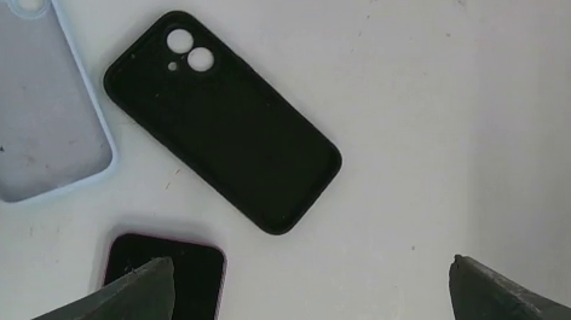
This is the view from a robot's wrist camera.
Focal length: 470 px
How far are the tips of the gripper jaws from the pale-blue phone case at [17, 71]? Approx. 24.0 cm.
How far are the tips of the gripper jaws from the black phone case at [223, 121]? Approx. 18.3 cm.
